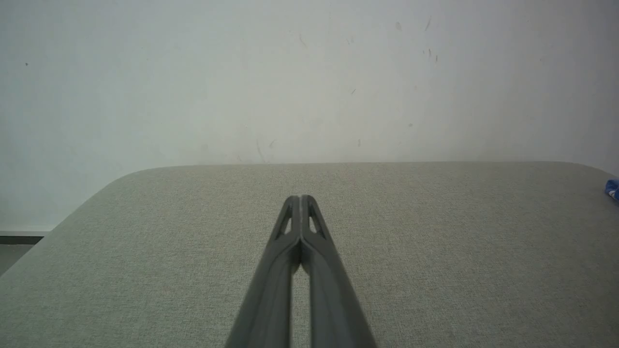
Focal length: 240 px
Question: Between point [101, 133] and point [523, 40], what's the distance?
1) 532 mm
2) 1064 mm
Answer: 2)

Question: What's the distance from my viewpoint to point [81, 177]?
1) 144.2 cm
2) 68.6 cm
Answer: 2)

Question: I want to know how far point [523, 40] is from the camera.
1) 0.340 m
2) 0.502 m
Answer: 2)

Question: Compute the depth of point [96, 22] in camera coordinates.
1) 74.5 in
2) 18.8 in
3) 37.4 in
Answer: 2)

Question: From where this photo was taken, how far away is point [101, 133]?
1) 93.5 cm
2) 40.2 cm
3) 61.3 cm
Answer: 3)

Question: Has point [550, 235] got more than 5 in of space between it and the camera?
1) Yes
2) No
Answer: 1)

